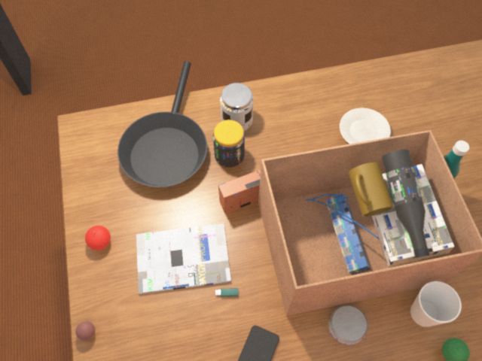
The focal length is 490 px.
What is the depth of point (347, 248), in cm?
117.7
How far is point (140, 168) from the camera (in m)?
1.328
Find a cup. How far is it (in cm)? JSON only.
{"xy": [435, 304], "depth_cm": 114.0}
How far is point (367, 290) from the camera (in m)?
1.086
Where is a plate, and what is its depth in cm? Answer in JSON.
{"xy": [364, 125], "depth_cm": 139.6}
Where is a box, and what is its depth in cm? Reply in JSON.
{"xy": [239, 192], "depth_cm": 119.4}
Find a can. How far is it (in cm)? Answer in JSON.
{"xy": [348, 325], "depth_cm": 109.7}
